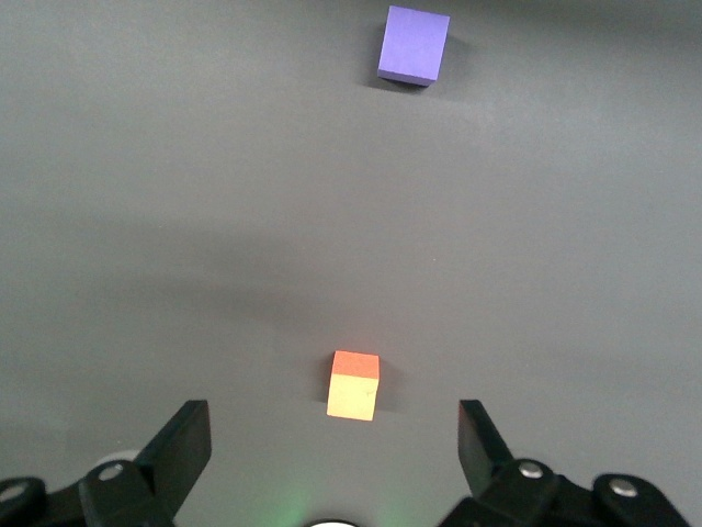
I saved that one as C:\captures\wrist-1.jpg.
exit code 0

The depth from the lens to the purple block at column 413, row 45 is 0.42 m.
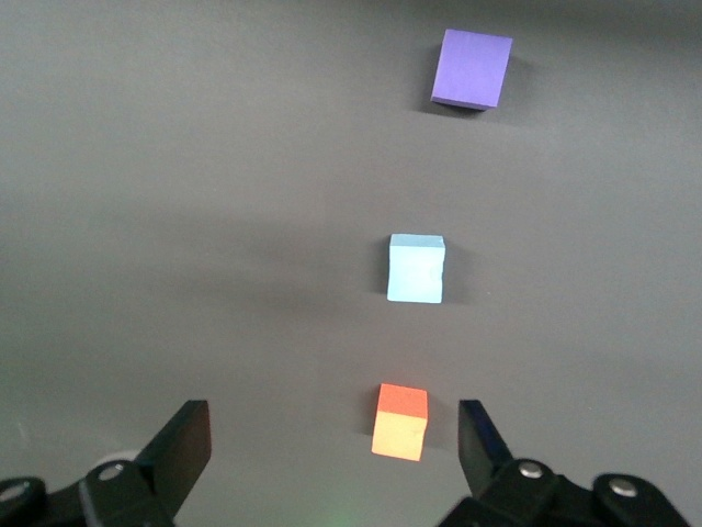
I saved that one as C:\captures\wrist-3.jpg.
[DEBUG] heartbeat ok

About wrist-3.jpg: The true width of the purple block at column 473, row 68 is 0.06 m.
